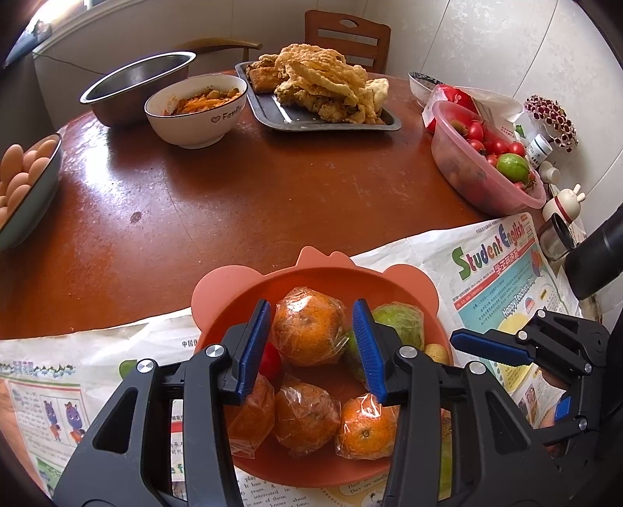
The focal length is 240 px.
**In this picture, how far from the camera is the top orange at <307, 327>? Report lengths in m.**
0.118

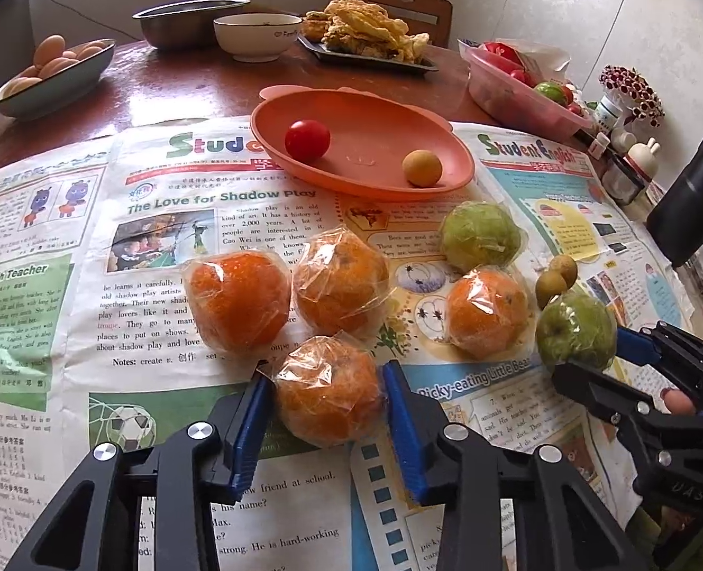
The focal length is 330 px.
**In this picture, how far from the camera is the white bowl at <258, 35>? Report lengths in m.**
0.284

